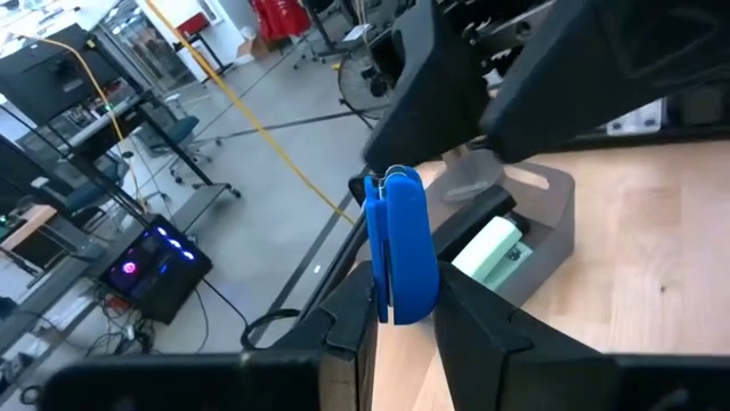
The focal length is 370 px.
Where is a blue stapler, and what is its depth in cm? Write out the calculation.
Position in the image: (396, 212)
Edge pixels: (370, 249), (431, 240)
Span in pixels = √((431 − 370)² + (249 − 240)²) = 62 px
Actual span ≈ 1.5 cm
Distance from the camera = focal length × actual span / span in pixels = 370 × 1.5 / 62 = 9.0 cm
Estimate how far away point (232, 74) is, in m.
5.657
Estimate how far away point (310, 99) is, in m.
4.014
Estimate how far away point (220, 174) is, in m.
3.535
